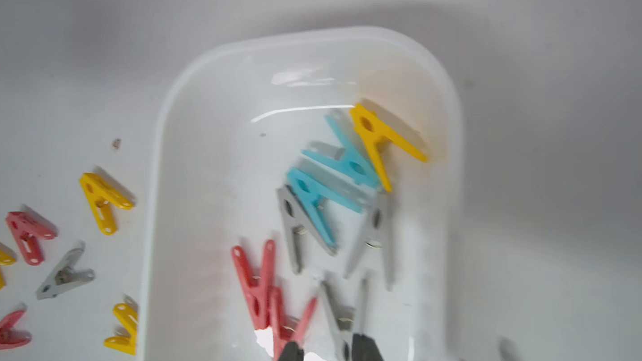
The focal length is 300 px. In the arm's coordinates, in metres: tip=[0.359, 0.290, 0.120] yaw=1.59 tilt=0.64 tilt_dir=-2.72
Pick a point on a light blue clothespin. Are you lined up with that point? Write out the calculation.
Light blue clothespin: at (351, 165)
Where the gripper would land if lowered vertically: (347, 279)
Error right in the image ≈ 0.004 m
Error up in the image ≈ 0.066 m
Image right, in the arm's axes = (cos(yaw), sin(yaw)) = (cos(1.59), sin(1.59)) = (-0.019, 1.000)
Image up, in the arm's axes = (-sin(yaw), cos(yaw)) = (-1.000, -0.019)
Move = error right × image right + error up × image up = 0.004 × (-0.019, 1.000) + 0.066 × (-1.000, -0.019) = (-0.066, 0.003) m
New position = tip + move = (0.359, 0.290) + (-0.066, 0.003) = (0.293, 0.293) m
Length of the move = √((-0.066)² + 0.003²) = 0.066 m
Lined up (within 0.02 m)? 0.066 ≥ 0.02, so no
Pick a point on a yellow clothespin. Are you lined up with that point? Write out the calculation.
Yellow clothespin: at (372, 128)
Where the gripper would land if lowered vertically: (347, 279)
Error right in the image ≈ 0.018 m
Error up in the image ≈ 0.087 m
Image right, in the arm's axes = (cos(yaw), sin(yaw)) = (cos(1.59), sin(1.59)) = (-0.019, 1.000)
Image up, in the arm's axes = (-sin(yaw), cos(yaw)) = (-1.000, -0.019)
Move = error right × image right + error up × image up = 0.018 × (-0.019, 1.000) + 0.087 × (-1.000, -0.019) = (-0.087, 0.016) m
New position = tip + move = (0.359, 0.290) + (-0.087, 0.016) = (0.272, 0.306) m
Length of the move = √((-0.087)² + 0.016²) = 0.088 m
Lined up (within 0.02 m)? 0.088 ≥ 0.02, so no
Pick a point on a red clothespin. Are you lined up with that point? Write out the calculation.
Red clothespin: at (26, 229)
Where the gripper would land if lowered vertically: (347, 279)
Error right in the image ≈ -0.283 m
Error up in the image ≈ 0.022 m
Image right, in the arm's axes = (cos(yaw), sin(yaw)) = (cos(1.59), sin(1.59)) = (-0.019, 1.000)
Image up, in the arm's axes = (-sin(yaw), cos(yaw)) = (-1.000, -0.019)
Move = error right × image right + error up × image up = -0.283 × (-0.019, 1.000) + 0.022 × (-1.000, -0.019) = (-0.017, -0.283) m
New position = tip + move = (0.359, 0.290) + (-0.017, -0.283) = (0.342, 0.007) m
Length of the move = √((-0.017)² + (-0.283)²) = 0.284 m
Lined up (within 0.02 m)? 0.284 ≥ 0.02, so no
